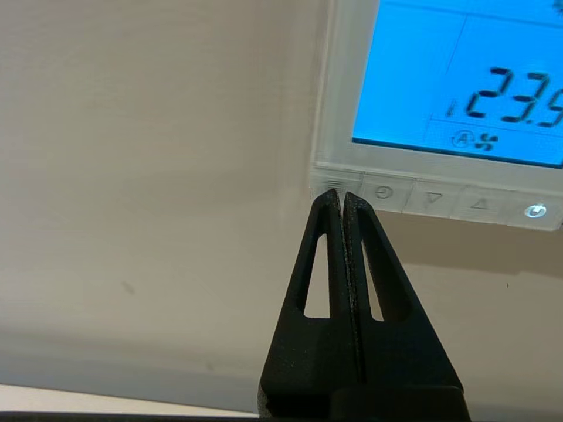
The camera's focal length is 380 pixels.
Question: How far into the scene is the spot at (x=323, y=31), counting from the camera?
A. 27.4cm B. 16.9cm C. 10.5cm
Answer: C.

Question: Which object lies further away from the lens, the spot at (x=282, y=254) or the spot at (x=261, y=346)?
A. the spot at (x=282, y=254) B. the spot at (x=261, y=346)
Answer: B.

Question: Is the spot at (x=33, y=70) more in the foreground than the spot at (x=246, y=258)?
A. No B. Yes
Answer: B.

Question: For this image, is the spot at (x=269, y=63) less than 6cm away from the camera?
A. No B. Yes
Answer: A.

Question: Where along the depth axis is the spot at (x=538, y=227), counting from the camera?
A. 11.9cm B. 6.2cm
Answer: A.

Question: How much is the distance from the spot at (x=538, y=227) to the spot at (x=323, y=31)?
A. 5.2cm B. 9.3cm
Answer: B.

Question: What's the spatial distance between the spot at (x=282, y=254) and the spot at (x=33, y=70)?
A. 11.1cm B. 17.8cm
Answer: A.

